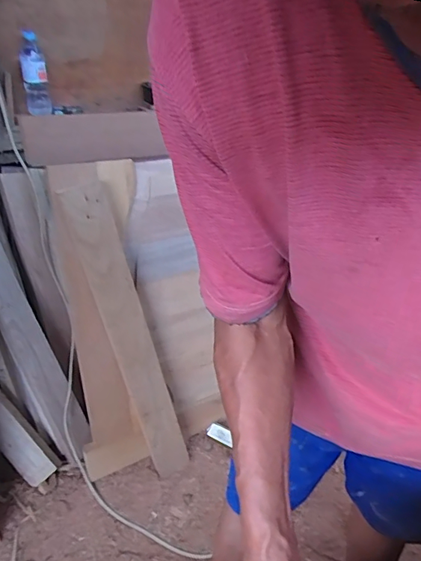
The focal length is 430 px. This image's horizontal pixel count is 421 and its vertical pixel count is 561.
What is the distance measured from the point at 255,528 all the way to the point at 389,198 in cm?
28.9

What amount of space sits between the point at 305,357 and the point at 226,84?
0.363 metres

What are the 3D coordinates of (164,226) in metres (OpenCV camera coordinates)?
(-0.111, -0.130, 1.033)

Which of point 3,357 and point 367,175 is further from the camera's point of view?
point 3,357

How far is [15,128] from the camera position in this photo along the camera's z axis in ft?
3.601

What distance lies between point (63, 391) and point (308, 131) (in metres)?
1.151

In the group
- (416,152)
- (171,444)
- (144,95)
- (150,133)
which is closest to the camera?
(416,152)

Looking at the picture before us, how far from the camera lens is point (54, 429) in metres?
1.208

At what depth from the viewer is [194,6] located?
21.8 centimetres

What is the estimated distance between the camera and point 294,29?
211mm

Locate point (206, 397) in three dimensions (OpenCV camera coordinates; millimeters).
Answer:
(-11, 340, 1238)

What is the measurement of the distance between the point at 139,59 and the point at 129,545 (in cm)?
133.5

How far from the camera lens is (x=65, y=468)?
119.9 centimetres

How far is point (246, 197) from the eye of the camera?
0.963 ft

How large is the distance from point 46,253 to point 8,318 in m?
0.218

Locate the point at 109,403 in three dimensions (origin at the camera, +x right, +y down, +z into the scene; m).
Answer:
(-0.268, 0.326, 1.133)

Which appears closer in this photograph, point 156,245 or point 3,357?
point 156,245

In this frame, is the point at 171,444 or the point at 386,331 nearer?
the point at 386,331

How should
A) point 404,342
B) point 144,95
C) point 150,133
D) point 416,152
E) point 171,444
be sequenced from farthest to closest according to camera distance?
point 144,95
point 171,444
point 150,133
point 404,342
point 416,152

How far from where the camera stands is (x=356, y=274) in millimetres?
292

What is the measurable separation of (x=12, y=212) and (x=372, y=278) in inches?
43.07

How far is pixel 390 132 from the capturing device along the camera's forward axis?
21.8 centimetres

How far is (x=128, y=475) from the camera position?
116.1 centimetres
